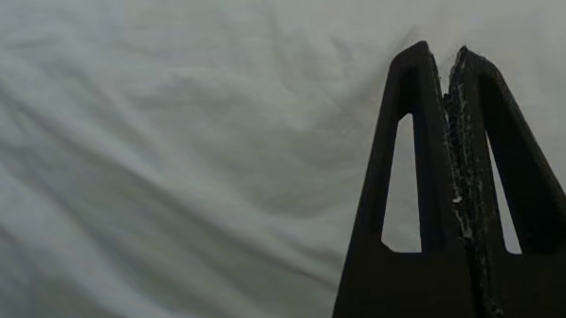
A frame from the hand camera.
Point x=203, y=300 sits 47.9 cm from the camera.
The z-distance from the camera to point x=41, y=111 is 46.5 cm.
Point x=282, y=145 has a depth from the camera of 43.3 cm.
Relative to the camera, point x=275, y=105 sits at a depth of 42.7 cm.
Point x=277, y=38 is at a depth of 42.5 cm.
